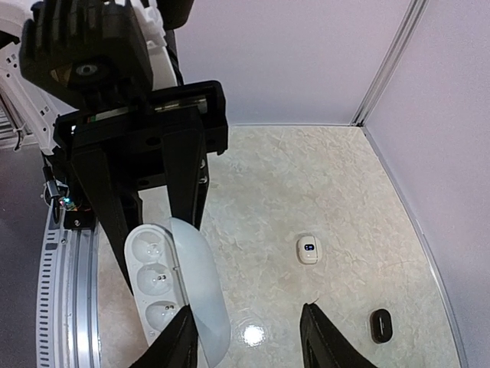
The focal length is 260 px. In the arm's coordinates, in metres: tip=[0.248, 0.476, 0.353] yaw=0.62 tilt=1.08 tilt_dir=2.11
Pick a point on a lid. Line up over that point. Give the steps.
Lid: pixel (203, 287)
Spot straight below the gripper: (218, 343)
Offset right in the image ≈ -0.017 m
Offset up in the image ≈ 0.010 m
Image right, in the arm's axes = (cos(yaw), sin(yaw)) = (cos(0.62), sin(0.62)) = (0.814, 0.581)
Image up, in the arm's axes = (-sin(yaw), cos(yaw)) = (-0.581, 0.814)
Move = offset right · image right + offset up · image up = -0.017 · (0.814, 0.581) + 0.010 · (-0.581, 0.814) = (-0.020, -0.002) m
New position = tip + move = (0.248, 0.476) + (-0.020, -0.002) = (0.228, 0.474) m
Length of the move = √((-0.020)² + (-0.002)²) = 0.02010 m
Already lined up (within 0.02 m)? 0.02010 ≥ 0.02, so no
